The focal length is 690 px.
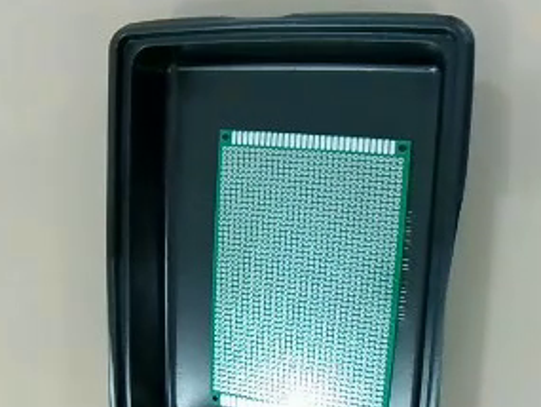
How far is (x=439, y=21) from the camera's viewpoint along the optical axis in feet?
0.72

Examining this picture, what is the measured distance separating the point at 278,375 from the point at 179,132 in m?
0.11

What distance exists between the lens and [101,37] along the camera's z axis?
302 mm

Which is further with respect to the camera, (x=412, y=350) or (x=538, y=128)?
(x=412, y=350)

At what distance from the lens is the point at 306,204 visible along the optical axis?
0.27m

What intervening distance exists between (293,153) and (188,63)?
59 mm

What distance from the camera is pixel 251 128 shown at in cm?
27.7

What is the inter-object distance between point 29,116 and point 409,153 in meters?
0.18

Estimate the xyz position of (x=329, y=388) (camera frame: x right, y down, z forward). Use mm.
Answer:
(24, 77, 274)

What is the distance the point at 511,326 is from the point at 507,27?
0.11 m

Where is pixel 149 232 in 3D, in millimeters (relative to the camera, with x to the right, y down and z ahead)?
(-51, 12, 280)

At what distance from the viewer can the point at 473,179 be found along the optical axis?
24.8 centimetres

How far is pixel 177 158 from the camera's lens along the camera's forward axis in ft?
0.94

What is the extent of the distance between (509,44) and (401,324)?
0.12 metres

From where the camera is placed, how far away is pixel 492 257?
0.810 feet

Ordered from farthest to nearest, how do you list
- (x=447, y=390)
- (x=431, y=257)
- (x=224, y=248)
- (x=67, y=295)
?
(x=67, y=295) → (x=224, y=248) → (x=447, y=390) → (x=431, y=257)

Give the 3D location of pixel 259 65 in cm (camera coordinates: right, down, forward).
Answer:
(-0.5, -5.6, 27.3)

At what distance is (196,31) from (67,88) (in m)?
0.09

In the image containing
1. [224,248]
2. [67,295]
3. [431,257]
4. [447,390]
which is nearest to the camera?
[431,257]

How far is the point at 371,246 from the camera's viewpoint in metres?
0.26

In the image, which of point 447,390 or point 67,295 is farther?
point 67,295

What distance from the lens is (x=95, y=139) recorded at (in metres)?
0.31
